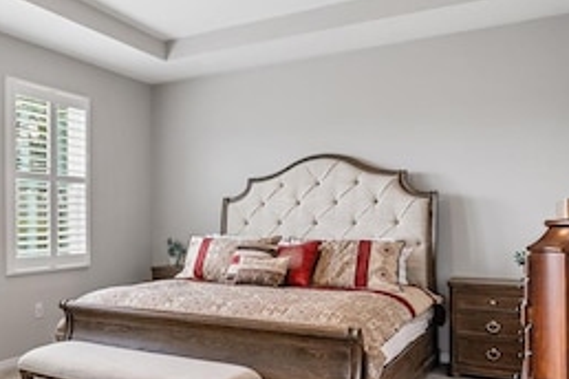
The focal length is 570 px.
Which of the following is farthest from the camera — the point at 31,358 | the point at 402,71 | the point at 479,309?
the point at 402,71

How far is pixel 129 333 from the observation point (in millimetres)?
3317

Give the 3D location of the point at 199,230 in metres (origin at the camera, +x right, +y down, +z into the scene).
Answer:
(-0.91, 0.43, 5.81)

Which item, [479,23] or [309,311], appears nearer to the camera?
[309,311]

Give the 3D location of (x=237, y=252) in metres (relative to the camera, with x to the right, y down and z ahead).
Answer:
(-0.40, 0.50, 4.47)

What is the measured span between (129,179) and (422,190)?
9.31 ft

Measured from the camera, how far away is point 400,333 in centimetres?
351

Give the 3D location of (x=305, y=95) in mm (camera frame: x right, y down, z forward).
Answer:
(148, -851, 5399)

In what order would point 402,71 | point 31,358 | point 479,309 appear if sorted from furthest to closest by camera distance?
point 402,71, point 479,309, point 31,358

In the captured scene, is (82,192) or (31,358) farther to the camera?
(82,192)

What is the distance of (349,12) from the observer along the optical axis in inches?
180

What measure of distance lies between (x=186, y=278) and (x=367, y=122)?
208 cm

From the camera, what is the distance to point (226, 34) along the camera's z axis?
502 cm

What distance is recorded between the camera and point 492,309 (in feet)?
14.0

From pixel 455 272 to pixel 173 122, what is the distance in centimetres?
312

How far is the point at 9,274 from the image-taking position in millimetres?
4279

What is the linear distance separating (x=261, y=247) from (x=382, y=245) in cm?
92

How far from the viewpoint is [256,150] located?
18.2 ft

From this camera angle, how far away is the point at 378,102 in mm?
5149

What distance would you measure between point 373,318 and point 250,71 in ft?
10.5

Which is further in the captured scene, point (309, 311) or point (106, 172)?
point (106, 172)

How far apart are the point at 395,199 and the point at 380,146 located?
52 centimetres

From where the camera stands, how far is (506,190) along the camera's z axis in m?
4.74
